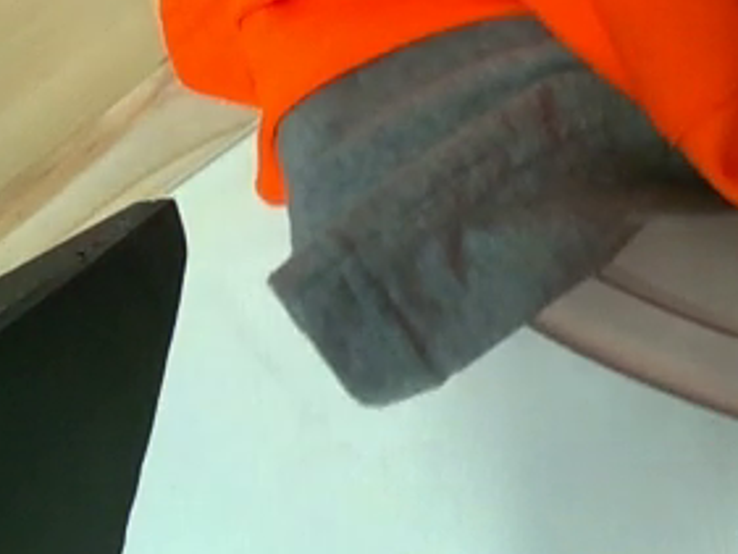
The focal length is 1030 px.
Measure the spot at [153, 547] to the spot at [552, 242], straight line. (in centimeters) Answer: 26.0 cm
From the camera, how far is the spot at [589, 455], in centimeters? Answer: 34.9 cm
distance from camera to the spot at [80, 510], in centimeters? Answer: 12.2 cm
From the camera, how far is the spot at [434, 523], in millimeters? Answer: 376 mm
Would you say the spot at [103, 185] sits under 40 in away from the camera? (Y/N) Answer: Y
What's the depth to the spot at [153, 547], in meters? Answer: 0.444 m
